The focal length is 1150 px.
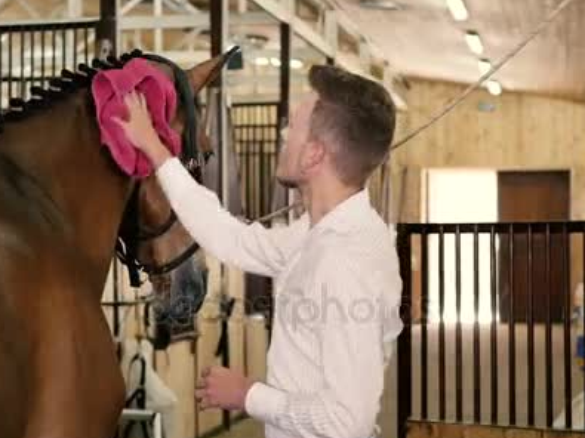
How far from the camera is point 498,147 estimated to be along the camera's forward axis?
16241mm

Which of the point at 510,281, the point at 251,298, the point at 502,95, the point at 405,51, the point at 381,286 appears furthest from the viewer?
the point at 502,95

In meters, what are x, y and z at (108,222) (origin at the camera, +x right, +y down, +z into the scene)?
(-0.33, 0.01, 2.09)

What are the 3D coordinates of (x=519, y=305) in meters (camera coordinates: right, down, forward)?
(2.47, 0.94, 12.56)

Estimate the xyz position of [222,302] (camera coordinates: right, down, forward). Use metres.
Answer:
(-0.42, 0.51, 7.02)

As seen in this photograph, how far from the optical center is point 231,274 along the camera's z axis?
7.38 m

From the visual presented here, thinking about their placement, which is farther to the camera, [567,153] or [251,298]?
[567,153]

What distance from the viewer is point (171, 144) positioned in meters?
2.05

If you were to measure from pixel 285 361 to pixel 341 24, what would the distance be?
35.6 feet

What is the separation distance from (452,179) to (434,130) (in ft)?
3.65

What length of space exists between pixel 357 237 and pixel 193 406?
4912 millimetres

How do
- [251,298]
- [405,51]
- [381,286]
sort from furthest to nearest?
[405,51] → [251,298] → [381,286]

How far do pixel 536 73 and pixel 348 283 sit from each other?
498 inches

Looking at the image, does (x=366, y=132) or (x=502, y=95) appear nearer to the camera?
(x=366, y=132)

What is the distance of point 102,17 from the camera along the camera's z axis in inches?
199

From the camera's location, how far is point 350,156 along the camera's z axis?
5.36ft

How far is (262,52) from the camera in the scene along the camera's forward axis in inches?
437

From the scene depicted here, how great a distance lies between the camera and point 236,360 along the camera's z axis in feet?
24.7

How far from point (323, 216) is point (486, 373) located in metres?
7.69

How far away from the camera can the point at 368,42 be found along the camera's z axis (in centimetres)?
1314

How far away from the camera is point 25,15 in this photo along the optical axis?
10831 millimetres

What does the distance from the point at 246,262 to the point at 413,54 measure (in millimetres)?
12159

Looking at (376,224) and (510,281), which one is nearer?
(376,224)
